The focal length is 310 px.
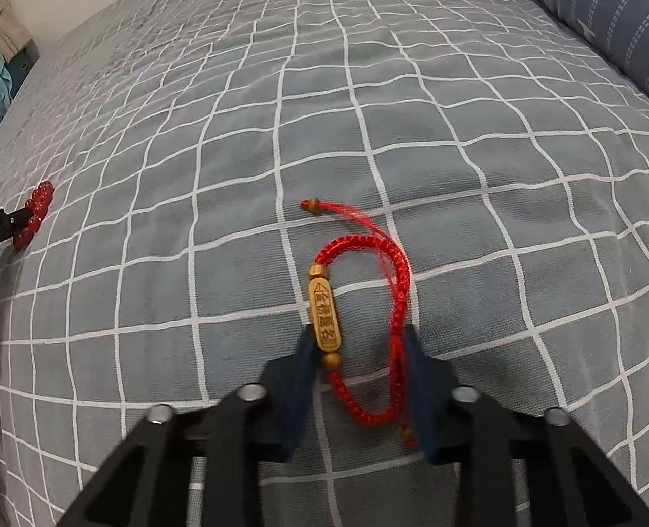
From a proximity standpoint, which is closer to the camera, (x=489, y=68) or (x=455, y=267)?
(x=455, y=267)

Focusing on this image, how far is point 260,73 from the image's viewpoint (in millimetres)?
213

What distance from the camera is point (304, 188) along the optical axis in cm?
14.7

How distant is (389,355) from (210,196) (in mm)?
119

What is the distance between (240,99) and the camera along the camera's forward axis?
196 mm

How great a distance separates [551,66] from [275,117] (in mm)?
240

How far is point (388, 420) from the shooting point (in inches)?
3.97

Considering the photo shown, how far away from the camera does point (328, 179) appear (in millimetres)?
147

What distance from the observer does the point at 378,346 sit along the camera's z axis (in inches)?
4.41

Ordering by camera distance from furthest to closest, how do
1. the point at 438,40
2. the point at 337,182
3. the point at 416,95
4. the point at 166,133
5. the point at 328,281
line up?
1. the point at 438,40
2. the point at 166,133
3. the point at 416,95
4. the point at 337,182
5. the point at 328,281

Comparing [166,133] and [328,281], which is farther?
[166,133]

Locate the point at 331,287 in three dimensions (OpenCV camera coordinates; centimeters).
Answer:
(0.3, 0.9, 12.4)

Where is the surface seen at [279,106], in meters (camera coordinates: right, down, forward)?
(-0.031, -0.101, 0.182)

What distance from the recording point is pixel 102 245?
15.5 cm

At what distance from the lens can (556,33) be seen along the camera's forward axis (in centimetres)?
22.8

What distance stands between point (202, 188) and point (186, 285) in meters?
0.056

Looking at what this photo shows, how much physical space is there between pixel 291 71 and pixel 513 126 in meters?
0.163

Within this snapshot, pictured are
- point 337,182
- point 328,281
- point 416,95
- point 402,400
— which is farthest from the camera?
point 416,95

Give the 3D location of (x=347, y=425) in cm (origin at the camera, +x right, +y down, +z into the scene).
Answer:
(0.7, 6.0, 10.3)

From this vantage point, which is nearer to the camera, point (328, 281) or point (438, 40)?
point (328, 281)

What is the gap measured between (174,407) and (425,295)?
117 mm

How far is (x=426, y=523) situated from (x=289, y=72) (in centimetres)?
28.0

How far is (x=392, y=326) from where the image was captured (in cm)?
11.3
